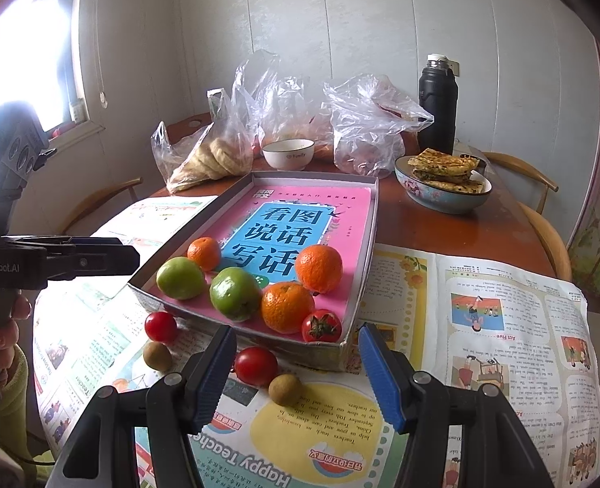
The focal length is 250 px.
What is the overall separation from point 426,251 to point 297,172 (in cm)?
24.7

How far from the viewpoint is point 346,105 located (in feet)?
1.458

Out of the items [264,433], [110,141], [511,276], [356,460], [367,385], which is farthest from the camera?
[110,141]

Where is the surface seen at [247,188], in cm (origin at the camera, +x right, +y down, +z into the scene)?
(-9.4, -10.0, 43.0)

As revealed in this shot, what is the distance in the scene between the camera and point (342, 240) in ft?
0.956

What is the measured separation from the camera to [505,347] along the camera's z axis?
0.156 meters

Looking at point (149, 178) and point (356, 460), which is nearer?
point (356, 460)

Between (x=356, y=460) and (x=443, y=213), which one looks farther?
(x=443, y=213)

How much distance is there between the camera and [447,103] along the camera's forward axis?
17.48 inches

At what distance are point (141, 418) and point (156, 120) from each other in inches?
57.06

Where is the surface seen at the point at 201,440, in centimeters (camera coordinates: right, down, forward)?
(-7.0, 13.6, 12.4)

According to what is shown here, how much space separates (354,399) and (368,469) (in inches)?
2.16

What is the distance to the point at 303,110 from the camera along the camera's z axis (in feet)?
1.657

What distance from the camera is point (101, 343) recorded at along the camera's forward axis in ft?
0.628

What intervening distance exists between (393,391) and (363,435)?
9.9 cm

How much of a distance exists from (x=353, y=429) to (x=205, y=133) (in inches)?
20.84

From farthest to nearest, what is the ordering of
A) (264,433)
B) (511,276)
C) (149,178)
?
(149,178) > (511,276) > (264,433)

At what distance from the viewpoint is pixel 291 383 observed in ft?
0.480

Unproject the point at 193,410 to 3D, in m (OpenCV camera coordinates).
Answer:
(-0.033, 0.051, 0.059)

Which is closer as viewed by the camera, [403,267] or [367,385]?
[367,385]

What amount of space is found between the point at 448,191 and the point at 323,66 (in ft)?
3.302

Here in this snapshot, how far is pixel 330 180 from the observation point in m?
0.404

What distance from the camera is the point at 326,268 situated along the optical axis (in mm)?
205
